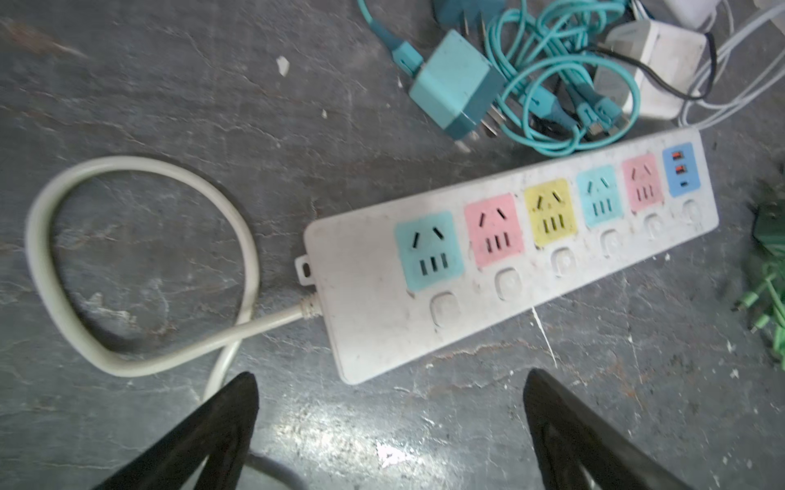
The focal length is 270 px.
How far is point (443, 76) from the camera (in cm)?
16.1
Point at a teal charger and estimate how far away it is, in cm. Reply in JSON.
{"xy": [459, 84], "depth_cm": 16.4}
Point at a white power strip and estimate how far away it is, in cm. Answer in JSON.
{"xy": [421, 268], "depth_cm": 15.2}
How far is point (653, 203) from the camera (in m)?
0.202
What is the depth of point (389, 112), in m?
0.178
